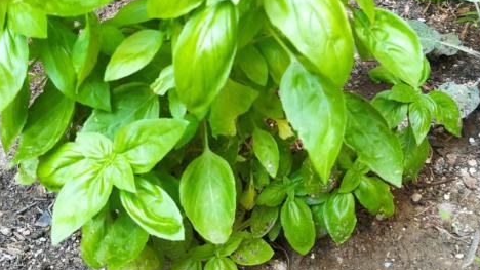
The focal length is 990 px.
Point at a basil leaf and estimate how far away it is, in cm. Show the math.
Position in the image: (315, 115)
Opposite edges: (295, 61), (327, 181)
Size in the image = √((327 − 295)² + (181 − 61)²) = 124 px
True size ≈ 7.9 cm
Depth = focal length × true size / size in the image = 990 × 7.9 / 124 = 63.1 cm
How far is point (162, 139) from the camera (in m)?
0.666
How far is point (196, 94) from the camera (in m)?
0.597
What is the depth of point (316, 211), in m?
0.821
